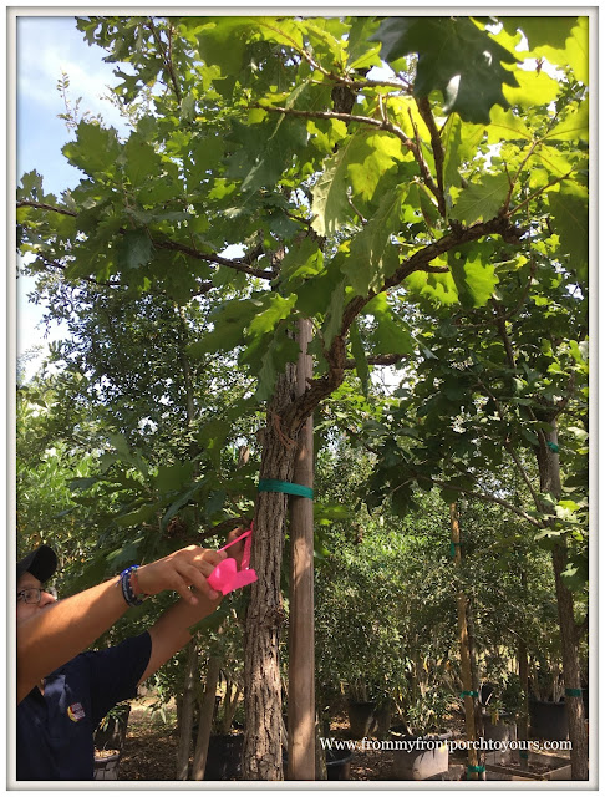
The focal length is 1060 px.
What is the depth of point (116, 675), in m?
2.66
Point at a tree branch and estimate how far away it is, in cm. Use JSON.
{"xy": [166, 244], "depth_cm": 291.4}
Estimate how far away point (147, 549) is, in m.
3.15
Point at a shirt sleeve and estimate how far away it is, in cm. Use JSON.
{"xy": [116, 673], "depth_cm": 265.7}
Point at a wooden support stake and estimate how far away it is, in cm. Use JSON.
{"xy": [303, 599], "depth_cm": 301.4}
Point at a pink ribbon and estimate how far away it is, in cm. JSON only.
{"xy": [230, 570], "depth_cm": 232.2}
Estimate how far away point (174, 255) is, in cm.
301.0
